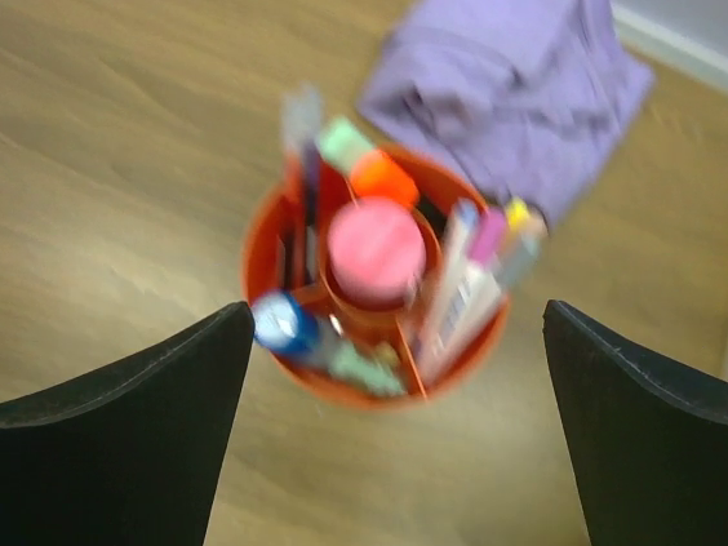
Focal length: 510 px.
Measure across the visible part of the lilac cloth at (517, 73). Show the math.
Physical size ≈ 20.5 cm
Edge pixels: (411, 10), (621, 135)
Apparent size = √((621 − 411)² + (135 − 10)²) = 244 px
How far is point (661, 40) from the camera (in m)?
0.496
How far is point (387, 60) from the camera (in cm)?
39.4
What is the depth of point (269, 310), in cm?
25.2
